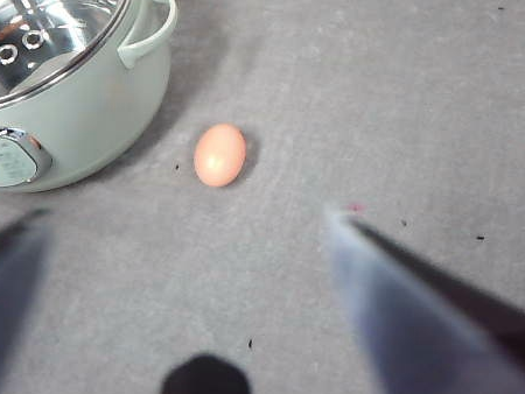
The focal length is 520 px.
### To shove the pot at 15,56 toward the middle of the image, which side of it do you press on, right or left?
Left.

### If the ratio of the length of the pot at 15,56 to the length of the egg at 219,149 were reported as less than 1, would that be an error?
Yes.

### If the egg at 219,149 were tagged 'large' and the pot at 15,56 tagged 'small', would the tags be wrong?
Yes.

